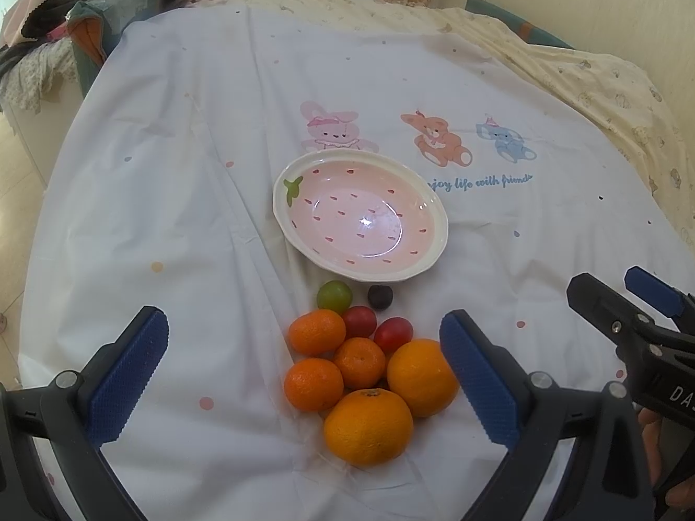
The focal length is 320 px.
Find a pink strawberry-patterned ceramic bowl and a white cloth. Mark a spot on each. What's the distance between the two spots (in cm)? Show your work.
Pink strawberry-patterned ceramic bowl: pixel (357, 212), depth ≈ 37.4 cm
White cloth: pixel (180, 139), depth ≈ 39.8 cm
Offset across the image ≈ 24.7 cm
Depth offset = 39.8 − 37.4 = 2.4 cm
Straight-line distance = √(offset across the image² + depth offset²) = √(24.7² + 2.4²) = 24.8 cm
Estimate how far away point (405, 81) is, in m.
0.602
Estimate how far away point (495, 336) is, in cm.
26.3
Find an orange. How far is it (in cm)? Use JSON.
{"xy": [369, 429], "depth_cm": 16.5}
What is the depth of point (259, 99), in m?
0.482
